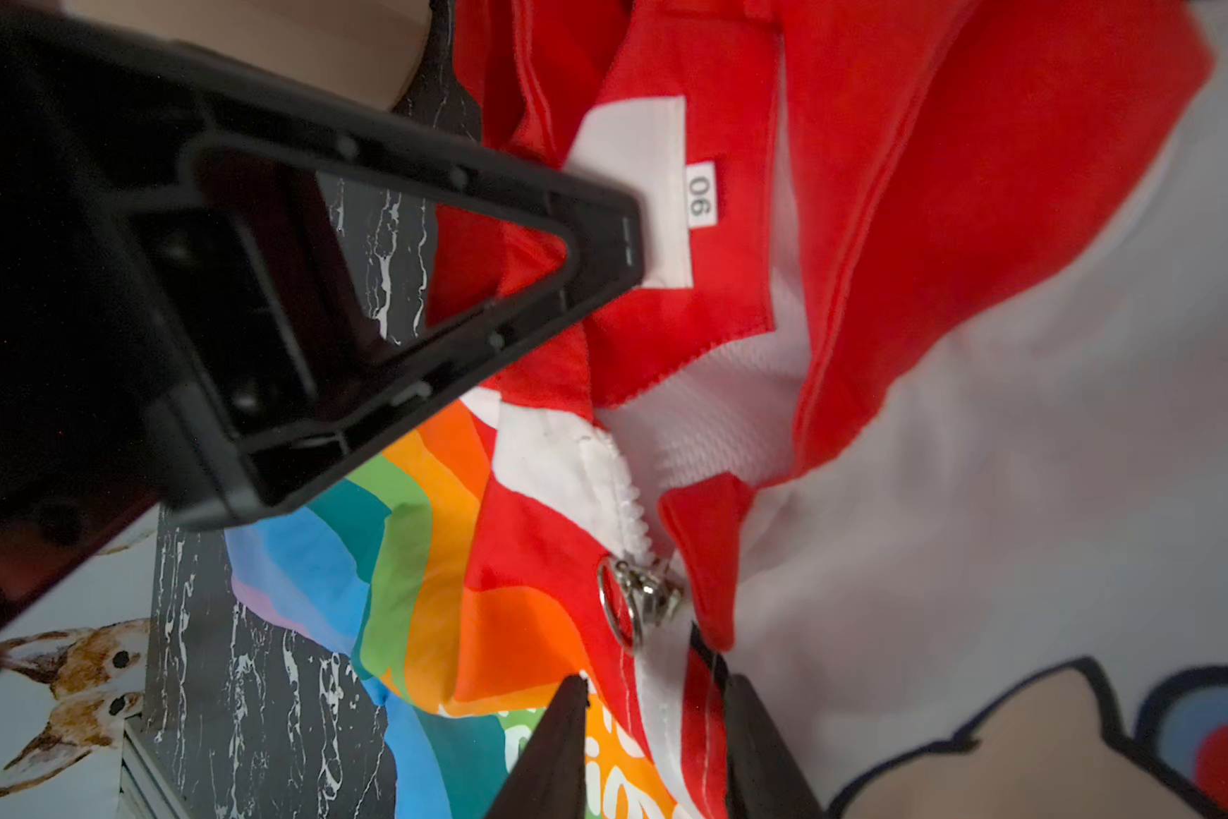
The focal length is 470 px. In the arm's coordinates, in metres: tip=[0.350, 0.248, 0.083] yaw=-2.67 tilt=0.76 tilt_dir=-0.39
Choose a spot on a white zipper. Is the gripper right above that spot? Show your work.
White zipper: pixel (660, 703)
Going straight down, the gripper lands at: (670, 691)
Offset right in the image ≈ -0.003 m
Offset up in the image ≈ -0.003 m
Image right, in the arm's axes = (cos(yaw), sin(yaw)) = (cos(-2.67), sin(-2.67)) = (-0.891, -0.454)
Image up, in the arm's axes = (-sin(yaw), cos(yaw)) = (0.454, -0.891)
Move = offset right * image right + offset up * image up = -0.003 * (-0.891, -0.454) + (-0.003) * (0.454, -0.891) = (0.001, 0.004) m
New position = tip + move = (0.350, 0.248) + (0.001, 0.004) = (0.351, 0.252) m
Distance to move = sqrt(0.001^2 + 0.004^2) = 0.004 m
Lined up (within 0.02 m)? 0.004 < 0.02, so yes
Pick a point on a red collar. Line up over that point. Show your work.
Red collar: pixel (701, 313)
Going straight down, the gripper lands at: (670, 691)
Offset right in the image ≈ 0.010 m
Offset up in the image ≈ 0.072 m
Image right, in the arm's axes = (cos(yaw), sin(yaw)) = (cos(-2.67), sin(-2.67)) = (-0.891, -0.454)
Image up, in the arm's axes = (-sin(yaw), cos(yaw)) = (0.454, -0.891)
Move = offset right * image right + offset up * image up = 0.010 * (-0.891, -0.454) + 0.072 * (0.454, -0.891) = (0.024, -0.069) m
New position = tip + move = (0.350, 0.248) + (0.024, -0.069) = (0.374, 0.179) m
Distance to move = sqrt(0.024^2 + (-0.069)^2) = 0.073 m
Lined up before the move (within 0.02 m)? 0.073 >= 0.02, so no
